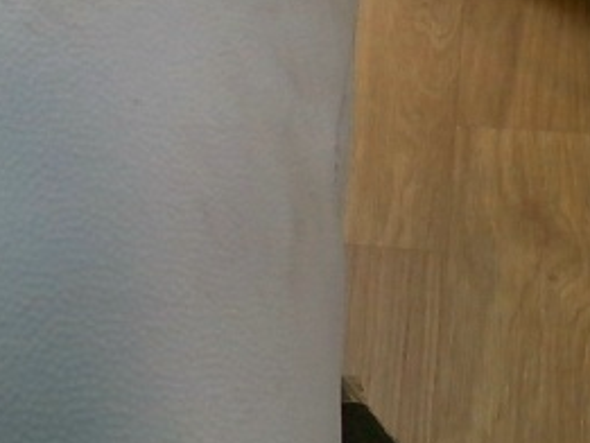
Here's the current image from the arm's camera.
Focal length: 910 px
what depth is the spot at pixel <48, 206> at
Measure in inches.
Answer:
2.4 inches
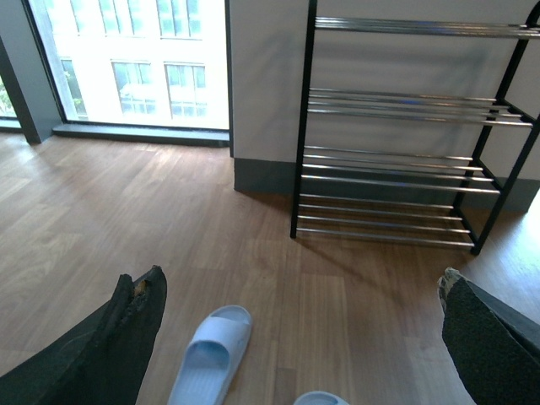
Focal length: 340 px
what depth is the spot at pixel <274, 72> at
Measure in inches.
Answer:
33.9 inches
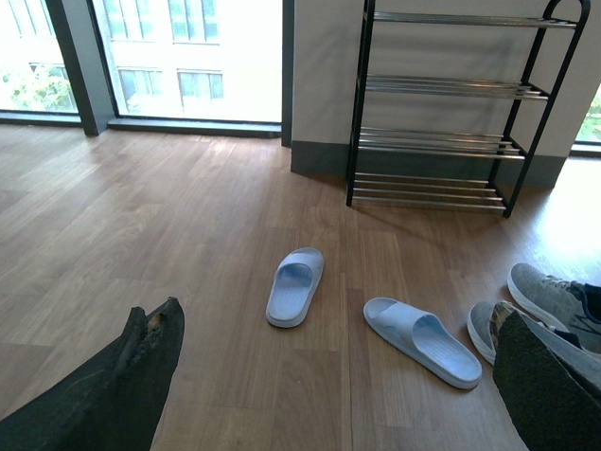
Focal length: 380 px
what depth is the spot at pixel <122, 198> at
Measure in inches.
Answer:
46.2 inches
